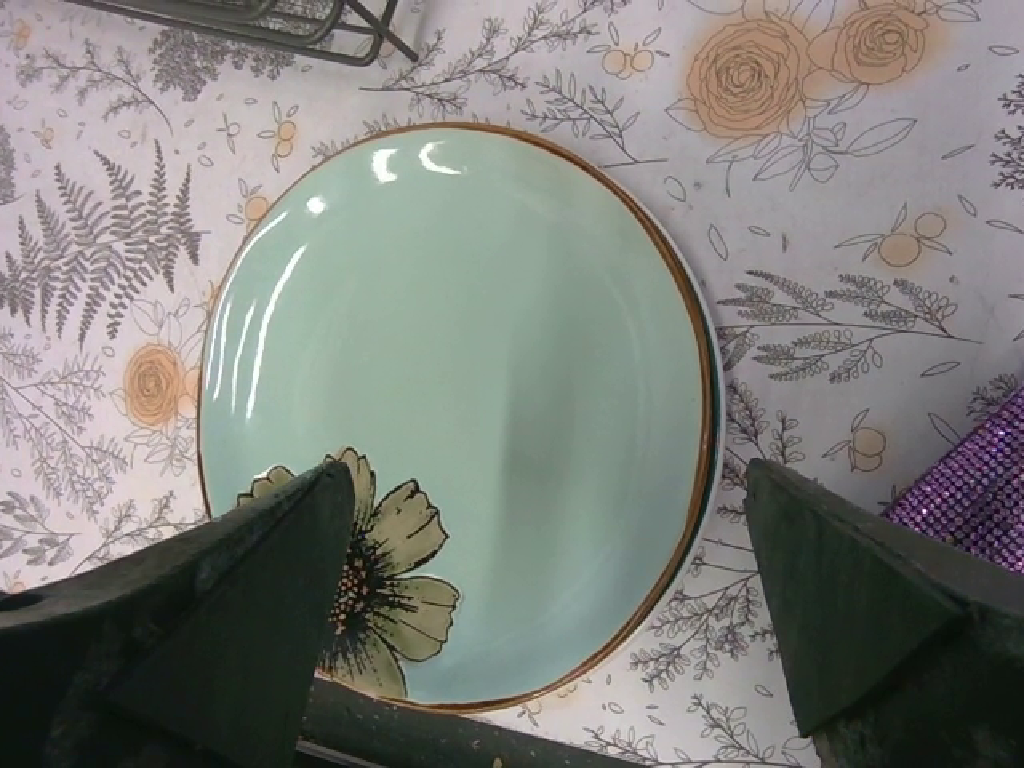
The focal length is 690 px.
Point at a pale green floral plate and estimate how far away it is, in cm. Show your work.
Location: (461, 319)
Edge pixels: (307, 176), (620, 644)
Size in the image = √((620 − 307)² + (644 − 176)²) = 563 px
Actual size ≈ 19.6 cm
Depth = focal length × actual size ÷ size in the image = 690 × 19.6 ÷ 563 = 24.0 cm
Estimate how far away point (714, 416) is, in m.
0.20
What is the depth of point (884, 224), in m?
0.21
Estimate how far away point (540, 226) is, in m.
0.24
